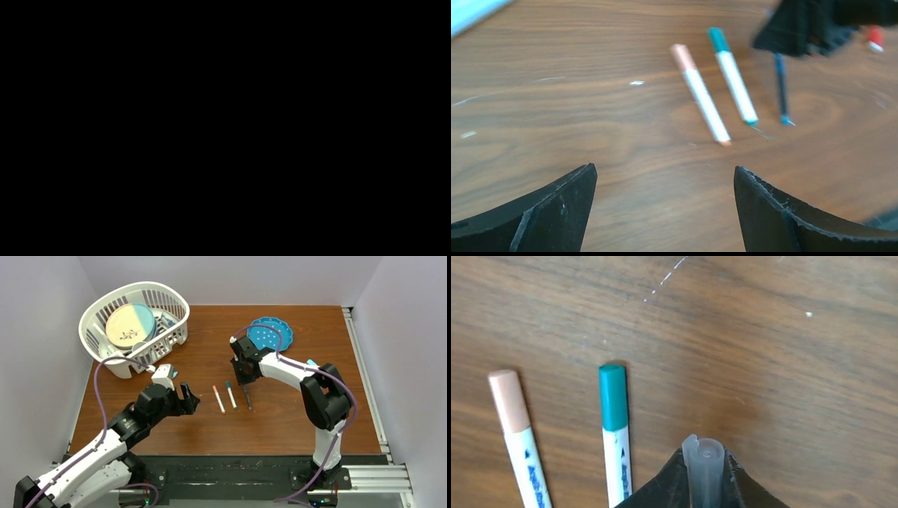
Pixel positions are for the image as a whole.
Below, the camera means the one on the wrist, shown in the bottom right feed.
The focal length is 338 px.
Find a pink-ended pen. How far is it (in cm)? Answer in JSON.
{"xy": [518, 435], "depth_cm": 17.0}
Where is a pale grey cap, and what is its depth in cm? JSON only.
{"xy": [703, 454], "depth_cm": 13.0}
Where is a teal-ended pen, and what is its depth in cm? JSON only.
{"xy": [616, 435], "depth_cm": 16.4}
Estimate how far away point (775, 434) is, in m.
0.168
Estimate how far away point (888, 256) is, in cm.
13.3
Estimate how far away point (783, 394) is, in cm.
15.9
